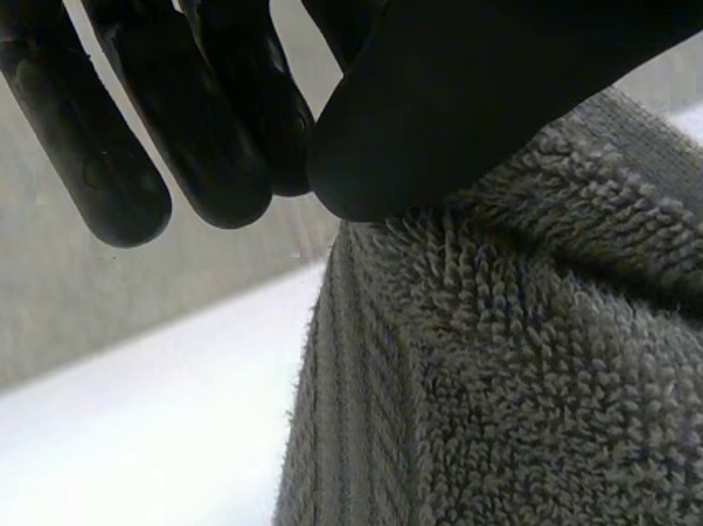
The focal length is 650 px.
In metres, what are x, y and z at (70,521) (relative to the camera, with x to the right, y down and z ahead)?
(-0.178, 0.164, 0.402)

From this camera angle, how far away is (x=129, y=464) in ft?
1.47

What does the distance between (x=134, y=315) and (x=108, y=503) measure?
27.4 centimetres

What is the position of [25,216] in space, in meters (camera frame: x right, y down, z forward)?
(-0.315, -0.045, 0.602)

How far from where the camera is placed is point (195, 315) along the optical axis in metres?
0.67

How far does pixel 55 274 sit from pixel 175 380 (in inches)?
7.21

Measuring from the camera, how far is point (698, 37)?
2.824 feet

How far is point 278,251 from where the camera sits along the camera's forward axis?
2.303 feet

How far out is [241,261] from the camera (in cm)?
68.9

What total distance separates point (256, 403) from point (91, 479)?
0.13m

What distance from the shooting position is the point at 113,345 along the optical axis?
0.65m

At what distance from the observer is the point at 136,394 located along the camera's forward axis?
0.54 meters

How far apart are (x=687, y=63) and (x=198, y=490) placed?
80.8cm

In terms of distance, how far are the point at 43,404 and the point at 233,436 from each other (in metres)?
0.23

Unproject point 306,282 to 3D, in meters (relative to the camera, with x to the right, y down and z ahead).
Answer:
(-0.048, 0.020, 0.674)

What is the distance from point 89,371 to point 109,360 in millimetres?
22

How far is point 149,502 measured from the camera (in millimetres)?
403

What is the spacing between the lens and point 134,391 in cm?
55.0
